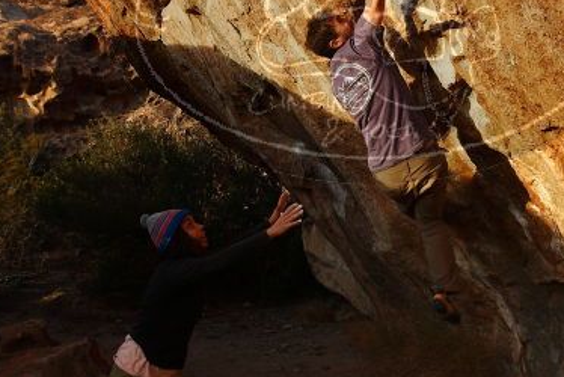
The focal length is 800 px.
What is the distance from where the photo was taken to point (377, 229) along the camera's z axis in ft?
19.3

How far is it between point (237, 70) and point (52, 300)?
4107 millimetres

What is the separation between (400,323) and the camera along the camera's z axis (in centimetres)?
664

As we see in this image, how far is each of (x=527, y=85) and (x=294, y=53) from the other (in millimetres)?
1818

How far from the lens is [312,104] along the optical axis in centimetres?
544

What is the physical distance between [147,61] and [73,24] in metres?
6.87

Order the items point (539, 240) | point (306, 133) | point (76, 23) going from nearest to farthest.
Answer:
point (539, 240), point (306, 133), point (76, 23)

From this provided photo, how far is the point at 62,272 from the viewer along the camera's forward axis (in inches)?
385

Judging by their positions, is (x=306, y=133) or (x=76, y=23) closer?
(x=306, y=133)

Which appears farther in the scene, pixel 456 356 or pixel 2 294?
pixel 2 294

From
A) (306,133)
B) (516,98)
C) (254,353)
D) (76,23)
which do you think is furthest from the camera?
(76,23)

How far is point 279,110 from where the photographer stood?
5892mm

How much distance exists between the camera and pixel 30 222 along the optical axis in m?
10.5

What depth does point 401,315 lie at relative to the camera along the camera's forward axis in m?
6.58

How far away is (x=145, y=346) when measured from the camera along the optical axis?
4.00 meters

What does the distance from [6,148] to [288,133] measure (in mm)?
6654

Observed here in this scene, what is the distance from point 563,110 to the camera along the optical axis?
3.65 meters

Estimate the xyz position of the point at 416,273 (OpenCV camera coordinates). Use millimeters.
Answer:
(1004, 633, 5858)

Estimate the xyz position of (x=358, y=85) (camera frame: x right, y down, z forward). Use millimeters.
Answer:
(392, -529, 4063)

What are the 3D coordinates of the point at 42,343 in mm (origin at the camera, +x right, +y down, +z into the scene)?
(-1530, 1000, 5395)

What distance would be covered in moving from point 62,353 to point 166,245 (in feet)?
4.36

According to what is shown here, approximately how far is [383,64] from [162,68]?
3.24m

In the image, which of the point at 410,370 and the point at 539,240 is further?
the point at 410,370
